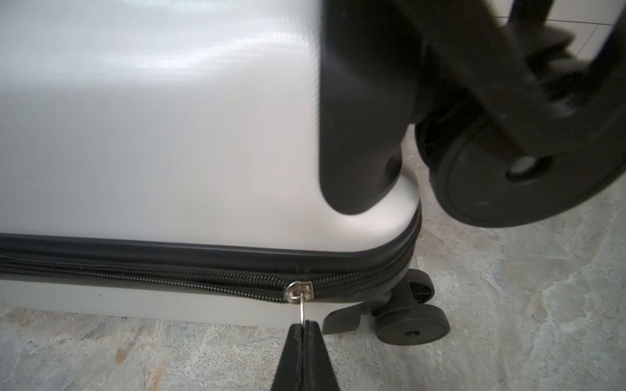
Is the point at x=191, y=118 less than 4.1 cm out from the lens? Yes or no?
Answer:
no
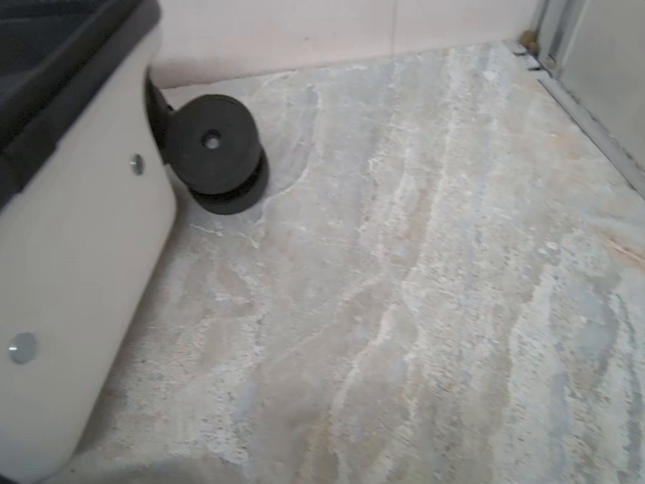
Is the point at x=221, y=53 less than 20 cm out from the lens? Yes or no?
Answer:
no
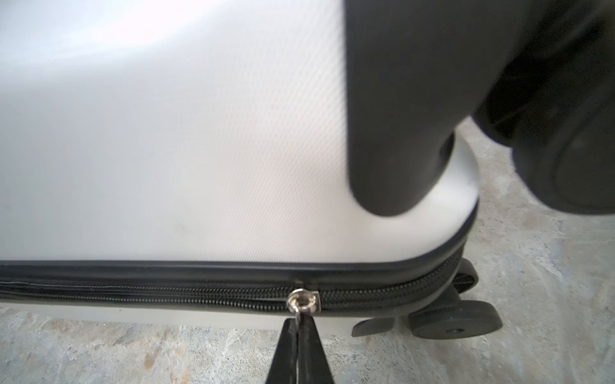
Is the point at x=538, y=270 less than 40 cm out from the lens? Yes or no?
Answer:
yes
